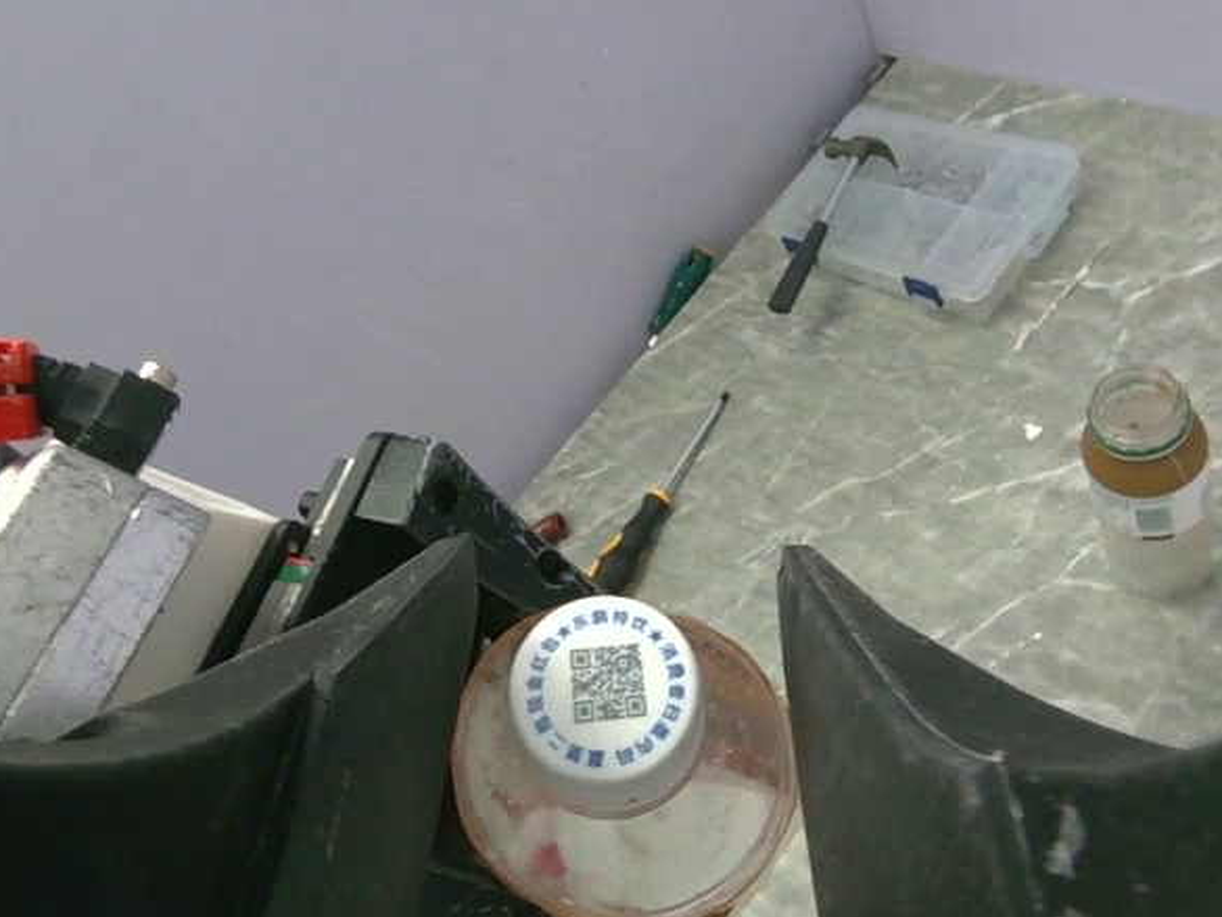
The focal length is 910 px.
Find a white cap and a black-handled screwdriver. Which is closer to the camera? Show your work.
White cap: at (606, 679), depth: about 13.5 cm
Black-handled screwdriver: at (625, 548), depth: about 67.0 cm
Compare the depths: 13.5 < 67.0
Closer to the camera: white cap
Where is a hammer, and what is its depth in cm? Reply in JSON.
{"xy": [859, 147], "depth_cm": 70.4}
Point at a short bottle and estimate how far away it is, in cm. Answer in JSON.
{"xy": [1147, 448], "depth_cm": 38.7}
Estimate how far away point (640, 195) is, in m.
0.757
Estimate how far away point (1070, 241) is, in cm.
63.8
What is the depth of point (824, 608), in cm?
11.0
